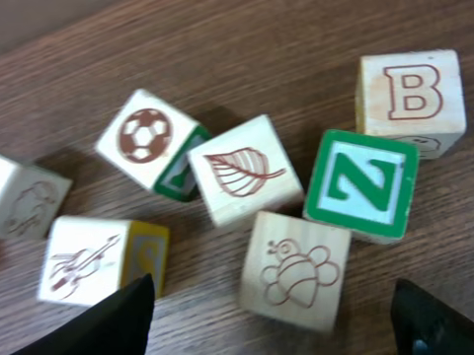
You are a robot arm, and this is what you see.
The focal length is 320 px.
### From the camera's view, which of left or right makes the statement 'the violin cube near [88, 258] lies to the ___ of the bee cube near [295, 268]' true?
left

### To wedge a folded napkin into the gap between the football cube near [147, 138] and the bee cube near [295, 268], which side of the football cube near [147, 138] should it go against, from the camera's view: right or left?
right

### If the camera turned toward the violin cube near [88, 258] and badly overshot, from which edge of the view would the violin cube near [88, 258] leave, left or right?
right

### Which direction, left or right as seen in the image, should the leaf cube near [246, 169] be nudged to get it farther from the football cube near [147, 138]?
right

